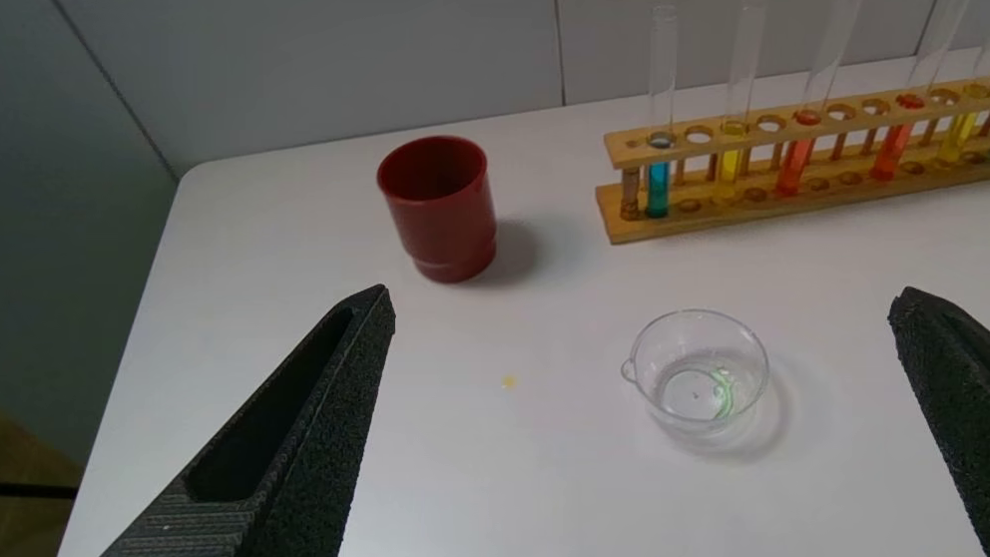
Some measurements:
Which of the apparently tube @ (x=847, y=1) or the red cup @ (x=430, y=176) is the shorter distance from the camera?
red cup
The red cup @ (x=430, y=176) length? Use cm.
11.2
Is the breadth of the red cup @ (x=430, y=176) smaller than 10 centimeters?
yep
